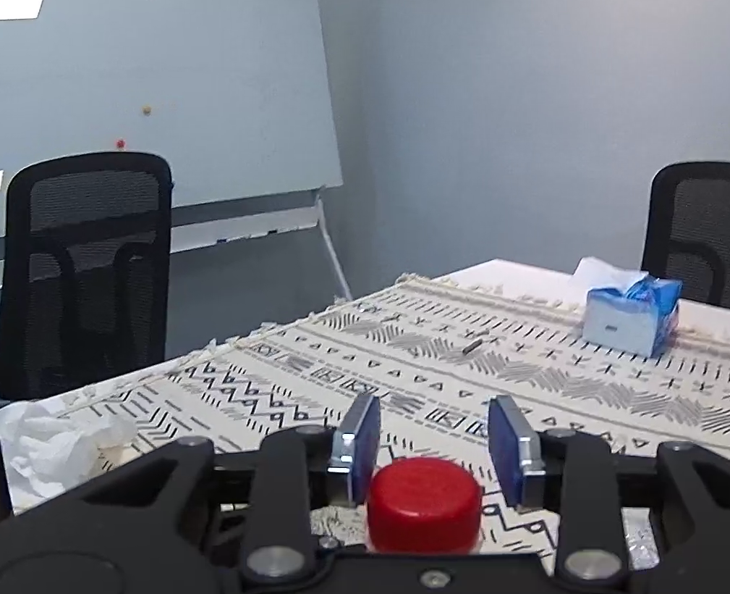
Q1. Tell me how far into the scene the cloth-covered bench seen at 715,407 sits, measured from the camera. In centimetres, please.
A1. approximately 47.5 cm

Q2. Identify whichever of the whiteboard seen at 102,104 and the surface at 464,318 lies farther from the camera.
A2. the whiteboard seen at 102,104

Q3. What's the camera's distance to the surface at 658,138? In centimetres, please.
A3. approximately 141.2 cm

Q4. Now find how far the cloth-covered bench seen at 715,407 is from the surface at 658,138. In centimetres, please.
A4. approximately 122.7 cm

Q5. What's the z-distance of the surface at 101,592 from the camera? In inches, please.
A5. approximately 1.9 in

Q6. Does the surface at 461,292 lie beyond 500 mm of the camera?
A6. yes

